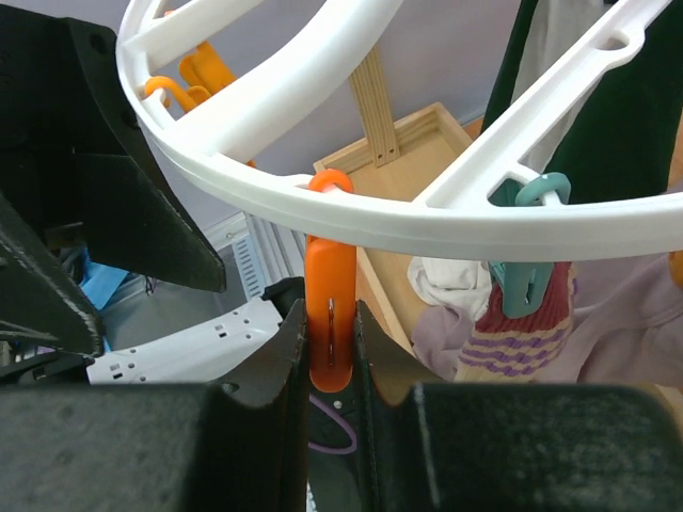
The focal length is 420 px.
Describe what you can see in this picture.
A robot gripper is closed around a clip attached to a white plastic hanging rack, with pieces of fabric, a wooden tray and robot hardware in the background.
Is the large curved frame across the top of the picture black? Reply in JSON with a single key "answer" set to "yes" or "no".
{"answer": "no"}
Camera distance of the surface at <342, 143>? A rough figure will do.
0.70 m.
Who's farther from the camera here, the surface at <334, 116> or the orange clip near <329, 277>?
The surface at <334, 116>.
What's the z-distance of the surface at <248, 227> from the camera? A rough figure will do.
0.75 m.
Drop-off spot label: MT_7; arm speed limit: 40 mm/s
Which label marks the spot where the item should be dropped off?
The drop-off spot label is MT_7.
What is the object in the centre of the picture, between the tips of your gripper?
It is an orange clip.
